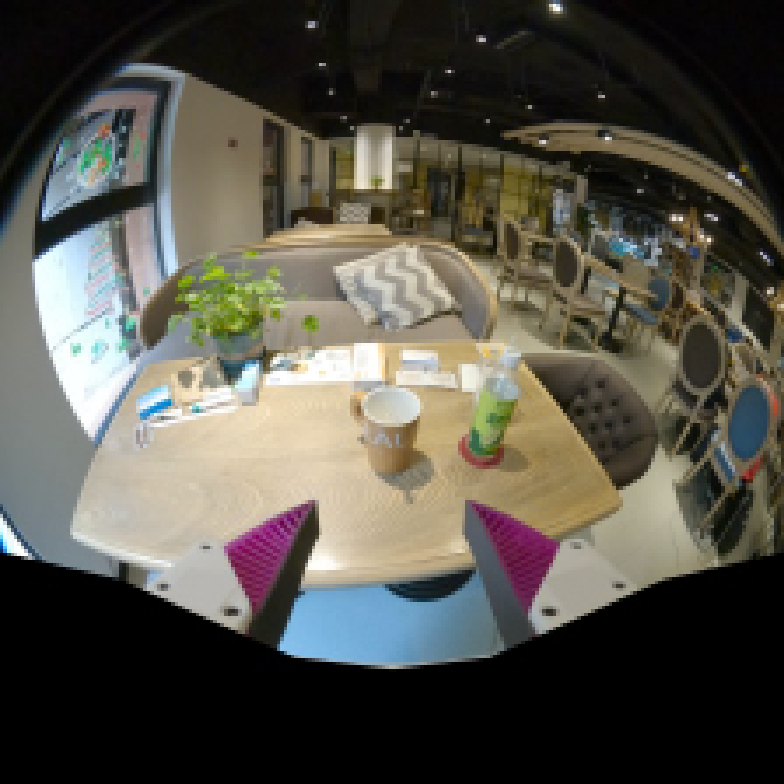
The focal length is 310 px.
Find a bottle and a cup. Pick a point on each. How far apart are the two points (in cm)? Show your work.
Bottle: at (498, 397), depth: about 45.2 cm
Cup: at (386, 435), depth: about 44.7 cm
Difference across the image: about 18.0 cm
Depth difference = 45.2 - 44.7 = 0.5 cm
Total distance = sqrt(difference across the image^2 + depth difference^2) = sqrt(18.0^2 + 0.5^2) = 18.0 cm
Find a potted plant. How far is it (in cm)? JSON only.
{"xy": [229, 309], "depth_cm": 60.2}
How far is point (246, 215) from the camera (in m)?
2.55
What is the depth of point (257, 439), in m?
0.56
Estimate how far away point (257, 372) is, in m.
0.68
